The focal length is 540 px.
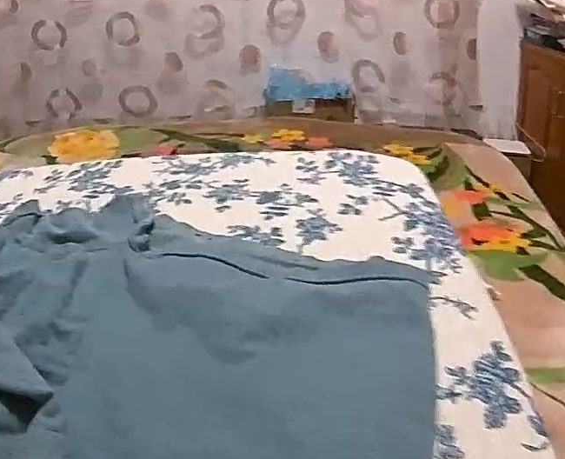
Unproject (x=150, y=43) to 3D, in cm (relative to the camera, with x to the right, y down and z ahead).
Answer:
(-48.8, -76.5, 204.2)

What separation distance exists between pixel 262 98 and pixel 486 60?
0.931 metres

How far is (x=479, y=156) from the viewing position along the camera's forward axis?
1334 mm

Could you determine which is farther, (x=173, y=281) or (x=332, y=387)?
(x=173, y=281)

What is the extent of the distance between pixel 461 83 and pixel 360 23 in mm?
454

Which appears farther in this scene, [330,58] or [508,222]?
[330,58]

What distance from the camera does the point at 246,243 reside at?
311 mm

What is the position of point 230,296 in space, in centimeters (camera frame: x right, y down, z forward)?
(-2.4, 3.2, 25.2)

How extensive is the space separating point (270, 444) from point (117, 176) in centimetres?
30.9

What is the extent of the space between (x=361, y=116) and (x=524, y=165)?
0.686m

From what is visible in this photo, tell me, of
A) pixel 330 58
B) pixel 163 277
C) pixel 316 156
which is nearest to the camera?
pixel 163 277

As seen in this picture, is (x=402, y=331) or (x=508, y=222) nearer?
(x=402, y=331)

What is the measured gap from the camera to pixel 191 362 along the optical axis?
218mm

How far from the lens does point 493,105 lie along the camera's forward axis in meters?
2.100

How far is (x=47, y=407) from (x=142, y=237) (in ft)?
0.430

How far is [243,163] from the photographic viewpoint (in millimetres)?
440

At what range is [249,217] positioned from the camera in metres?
0.352

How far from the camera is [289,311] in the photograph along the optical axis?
24.4cm

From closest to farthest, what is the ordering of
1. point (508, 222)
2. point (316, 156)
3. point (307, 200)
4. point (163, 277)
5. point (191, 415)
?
point (191, 415), point (163, 277), point (307, 200), point (316, 156), point (508, 222)

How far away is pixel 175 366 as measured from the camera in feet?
0.712

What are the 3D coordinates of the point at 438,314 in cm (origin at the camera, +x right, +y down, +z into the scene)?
(7.5, 3.7, 24.9)

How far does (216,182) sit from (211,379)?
0.724 feet

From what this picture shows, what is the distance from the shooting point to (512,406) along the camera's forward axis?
19.4cm
